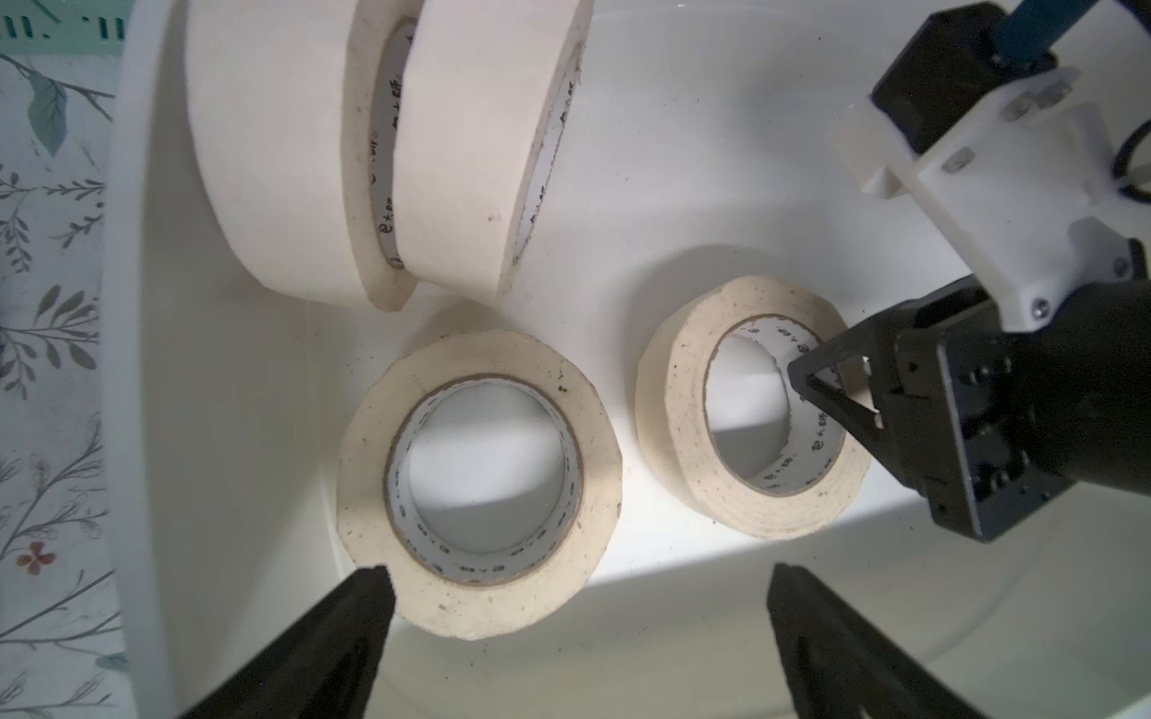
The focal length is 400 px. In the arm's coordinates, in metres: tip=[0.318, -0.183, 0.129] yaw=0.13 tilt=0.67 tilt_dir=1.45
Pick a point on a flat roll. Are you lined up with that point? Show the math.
Flat roll: at (481, 486)
Where the gripper would land if lowered vertically: (531, 506)
Error right in the image: about -0.025 m
Error up in the image: about 0.009 m
Image right, in the arm's axes = (cos(yaw), sin(yaw)) = (cos(0.13), sin(0.13)) = (0.992, 0.130)
Image up, in the arm's axes = (-sin(yaw), cos(yaw)) = (-0.130, 0.992)
Move = error right * image right + error up * image up = -0.025 * (0.992, 0.130) + 0.009 * (-0.130, 0.992) = (-0.026, 0.006) m
Target = tip + move = (0.318, -0.183) + (-0.026, 0.006) = (0.292, -0.177) m
Distance to move = sqrt((-0.026)^2 + 0.006^2) = 0.027 m
Lined up (within 0.02 m)? 0.027 >= 0.02, so no
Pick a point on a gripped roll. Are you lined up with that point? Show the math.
Gripped roll: at (747, 405)
Where the gripper would land if lowered vertically: (531, 506)
Error right in the image: about 0.123 m
Error up in the image: about 0.048 m
Image right, in the arm's axes = (cos(yaw), sin(yaw)) = (cos(0.13), sin(0.13)) = (0.992, 0.130)
Image up, in the arm's axes = (-sin(yaw), cos(yaw)) = (-0.130, 0.992)
Move = error right * image right + error up * image up = 0.123 * (0.992, 0.130) + 0.048 * (-0.130, 0.992) = (0.116, 0.064) m
Target = tip + move = (0.318, -0.183) + (0.116, 0.064) = (0.434, -0.119) m
Distance to move = sqrt(0.116^2 + 0.064^2) = 0.132 m
Lined up (within 0.02 m)? 0.132 >= 0.02, so no
